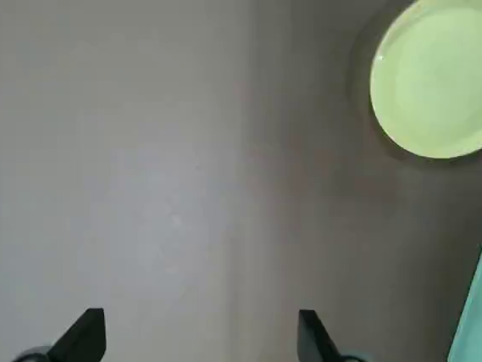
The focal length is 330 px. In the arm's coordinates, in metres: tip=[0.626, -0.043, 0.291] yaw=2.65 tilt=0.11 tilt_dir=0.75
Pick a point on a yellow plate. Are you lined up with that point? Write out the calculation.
Yellow plate: at (431, 67)
Spot straight below the gripper: (225, 196)
Error right in the image ≈ 0.243 m
Error up in the image ≈ 0.158 m
Image right, in the arm's axes = (cos(yaw), sin(yaw)) = (cos(2.65), sin(2.65)) = (-0.882, 0.472)
Image up, in the arm's axes = (-sin(yaw), cos(yaw)) = (-0.472, -0.882)
Move = error right × image right + error up × image up = 0.243 × (-0.882, 0.472) + 0.158 × (-0.472, -0.882) = (-0.289, -0.025) m
Target = tip + move = (0.626, -0.043) + (-0.289, -0.025) = (0.337, -0.068) m
Distance to move = √((-0.289)² + (-0.025)²) = 0.290 m
Lined up (within 0.02 m)? 0.290 ≥ 0.02, so no
